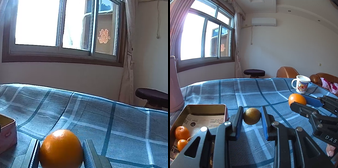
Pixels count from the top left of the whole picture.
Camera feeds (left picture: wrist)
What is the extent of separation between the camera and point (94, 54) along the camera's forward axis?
198.7cm

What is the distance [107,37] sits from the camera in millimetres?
2242

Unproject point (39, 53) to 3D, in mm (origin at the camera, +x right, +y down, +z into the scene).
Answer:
(-411, -295, 1391)

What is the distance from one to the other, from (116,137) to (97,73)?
168.8 centimetres

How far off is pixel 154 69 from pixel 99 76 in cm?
100.9

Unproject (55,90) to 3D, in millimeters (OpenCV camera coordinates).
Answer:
(-92, 20, 484)

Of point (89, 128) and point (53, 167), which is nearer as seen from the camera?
point (53, 167)

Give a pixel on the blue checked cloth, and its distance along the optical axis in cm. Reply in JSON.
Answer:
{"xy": [120, 131], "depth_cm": 36.9}

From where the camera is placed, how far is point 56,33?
1554 mm

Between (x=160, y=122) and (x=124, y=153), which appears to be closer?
(x=124, y=153)

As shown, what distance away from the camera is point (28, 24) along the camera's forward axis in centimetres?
130.1

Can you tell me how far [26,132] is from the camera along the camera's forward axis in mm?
318

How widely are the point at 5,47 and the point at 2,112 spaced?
2.975 feet

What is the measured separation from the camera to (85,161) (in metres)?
0.098

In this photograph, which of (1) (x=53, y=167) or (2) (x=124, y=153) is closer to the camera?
(1) (x=53, y=167)

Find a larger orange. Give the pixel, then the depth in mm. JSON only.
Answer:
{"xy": [61, 153], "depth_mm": 98}

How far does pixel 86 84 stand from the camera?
74.38 inches

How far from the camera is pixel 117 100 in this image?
248.6 centimetres

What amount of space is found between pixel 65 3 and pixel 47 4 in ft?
0.654
